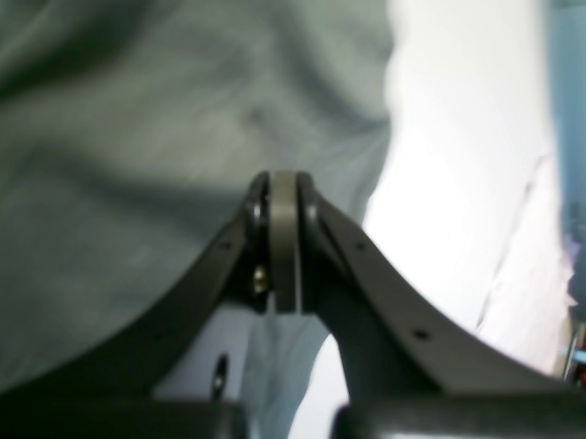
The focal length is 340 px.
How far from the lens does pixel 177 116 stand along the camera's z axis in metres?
0.148

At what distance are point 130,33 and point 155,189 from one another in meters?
0.062

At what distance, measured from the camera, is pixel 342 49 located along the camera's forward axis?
0.697 feet

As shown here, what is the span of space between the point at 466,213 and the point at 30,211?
42.1 centimetres

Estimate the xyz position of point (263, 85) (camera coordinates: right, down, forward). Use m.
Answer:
(-0.016, -0.071, 0.177)

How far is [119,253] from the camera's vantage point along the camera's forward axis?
14.1 cm

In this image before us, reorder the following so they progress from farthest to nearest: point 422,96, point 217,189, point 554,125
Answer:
1. point 554,125
2. point 422,96
3. point 217,189

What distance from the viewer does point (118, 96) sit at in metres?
0.131

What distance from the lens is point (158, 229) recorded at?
15.1cm

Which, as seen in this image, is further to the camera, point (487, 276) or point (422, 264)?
point (487, 276)

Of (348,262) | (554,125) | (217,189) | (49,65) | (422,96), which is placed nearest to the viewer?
(348,262)

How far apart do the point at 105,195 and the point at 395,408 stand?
0.133m

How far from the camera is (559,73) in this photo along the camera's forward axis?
0.598 metres

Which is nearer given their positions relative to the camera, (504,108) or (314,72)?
(314,72)

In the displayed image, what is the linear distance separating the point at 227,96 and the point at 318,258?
109 millimetres

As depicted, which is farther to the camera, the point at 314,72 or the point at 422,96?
the point at 422,96

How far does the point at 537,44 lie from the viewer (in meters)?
0.491

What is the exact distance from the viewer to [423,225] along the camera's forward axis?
0.337 meters

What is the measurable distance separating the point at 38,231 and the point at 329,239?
0.353 feet

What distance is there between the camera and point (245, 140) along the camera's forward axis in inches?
6.82

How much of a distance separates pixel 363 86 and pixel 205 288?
0.206 metres

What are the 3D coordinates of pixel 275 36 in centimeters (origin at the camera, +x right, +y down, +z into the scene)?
(-0.9, -9.7, 17.7)

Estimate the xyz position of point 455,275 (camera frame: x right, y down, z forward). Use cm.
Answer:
(20.0, 7.0, 41.7)
